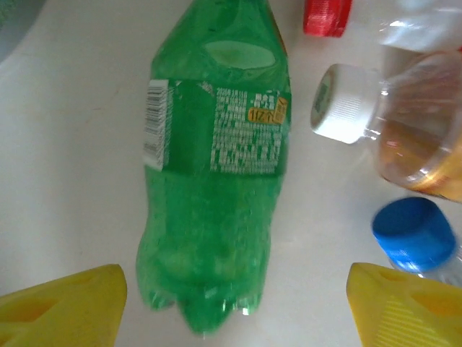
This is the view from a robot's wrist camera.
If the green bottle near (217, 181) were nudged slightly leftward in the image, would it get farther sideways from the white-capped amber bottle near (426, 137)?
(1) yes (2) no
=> 1
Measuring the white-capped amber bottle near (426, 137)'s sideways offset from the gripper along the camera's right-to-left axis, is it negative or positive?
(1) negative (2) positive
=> 1
